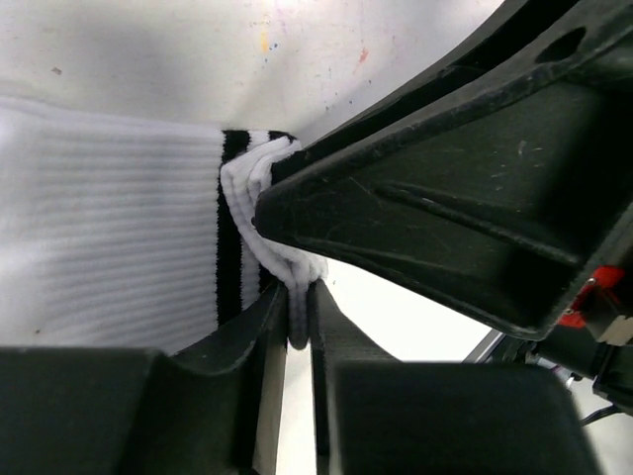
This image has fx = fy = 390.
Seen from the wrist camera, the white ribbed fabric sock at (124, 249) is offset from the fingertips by 4.8 centimeters left.
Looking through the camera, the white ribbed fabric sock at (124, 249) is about 10.9 centimeters away.
